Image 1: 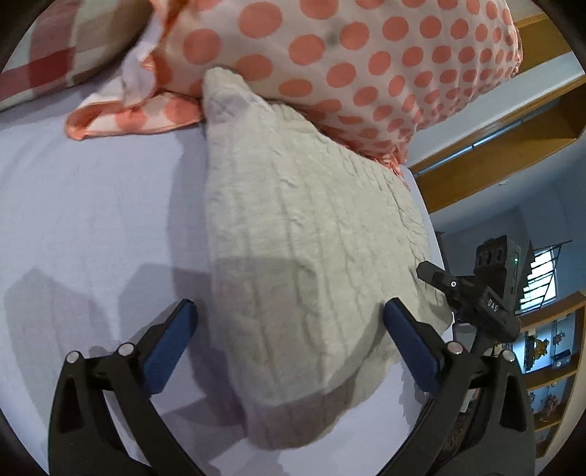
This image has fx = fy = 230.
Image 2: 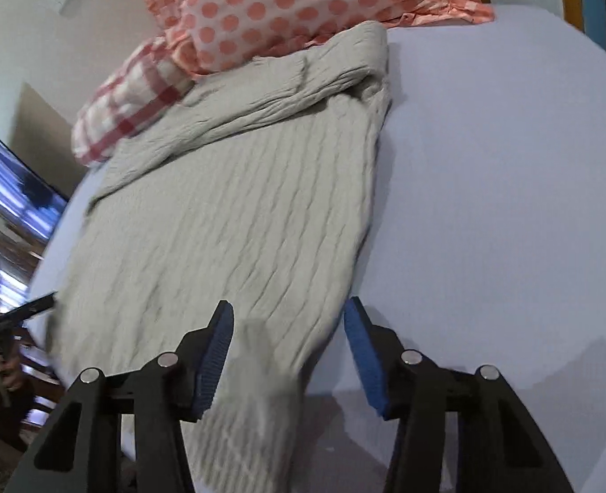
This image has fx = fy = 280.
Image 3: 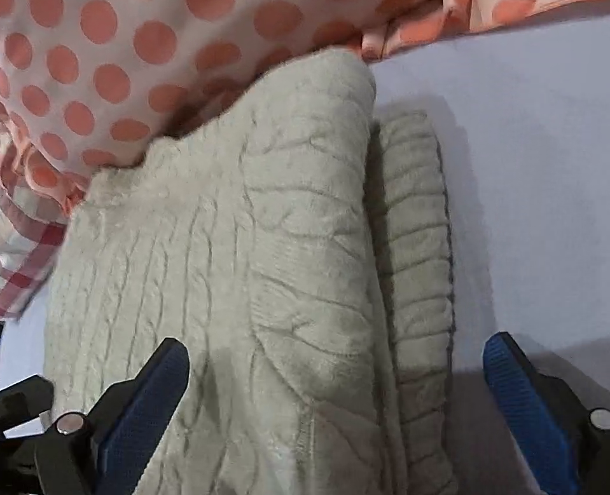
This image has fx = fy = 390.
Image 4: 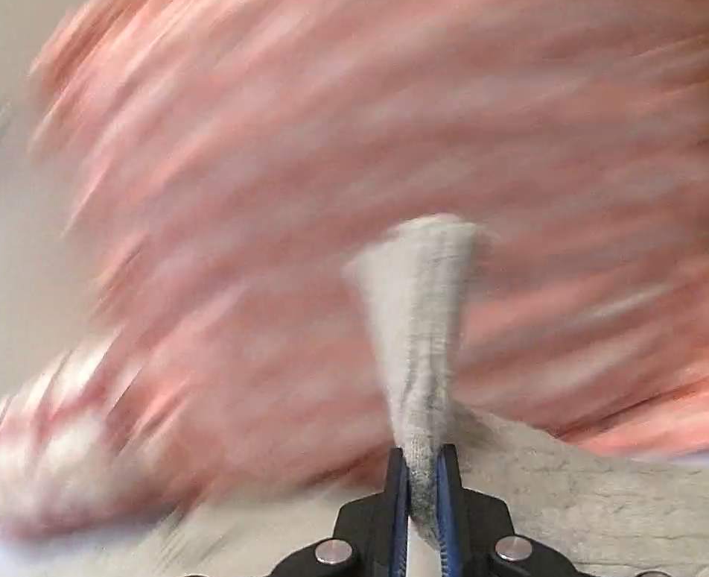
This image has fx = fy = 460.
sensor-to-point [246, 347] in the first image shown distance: 8.8 cm
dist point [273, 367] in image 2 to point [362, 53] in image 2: 23.8 cm
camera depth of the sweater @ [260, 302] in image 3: 11.0 cm
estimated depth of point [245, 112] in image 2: 23.2 cm
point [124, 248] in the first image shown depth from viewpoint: 9.4 cm
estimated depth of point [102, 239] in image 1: 8.6 cm
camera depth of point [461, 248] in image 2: 12.1 cm
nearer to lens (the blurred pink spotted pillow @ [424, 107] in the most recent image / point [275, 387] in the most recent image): The blurred pink spotted pillow @ [424, 107] in the most recent image
